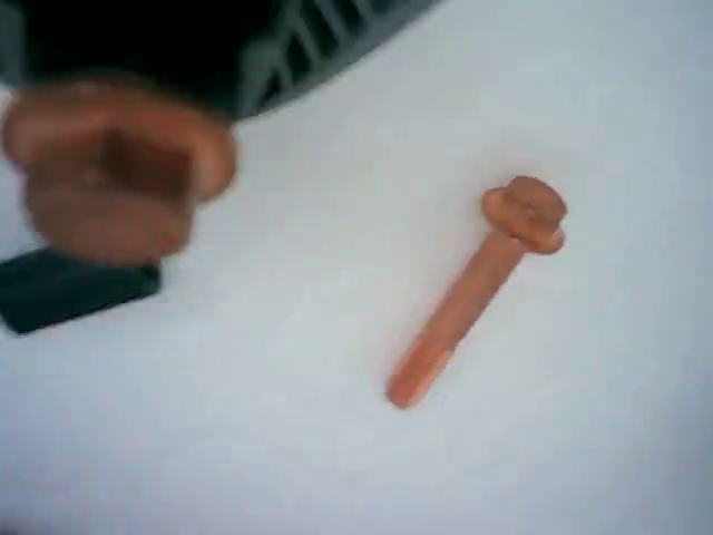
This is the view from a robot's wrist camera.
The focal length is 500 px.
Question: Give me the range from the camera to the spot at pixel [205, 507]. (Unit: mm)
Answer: 197 mm.

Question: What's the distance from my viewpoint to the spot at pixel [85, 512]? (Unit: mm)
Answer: 195 mm.

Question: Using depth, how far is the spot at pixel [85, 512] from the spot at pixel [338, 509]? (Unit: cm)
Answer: 10 cm.

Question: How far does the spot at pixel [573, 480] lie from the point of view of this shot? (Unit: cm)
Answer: 21 cm.

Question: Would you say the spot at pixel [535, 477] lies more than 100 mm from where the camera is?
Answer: Yes.

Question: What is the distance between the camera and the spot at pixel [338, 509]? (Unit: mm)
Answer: 198 mm.

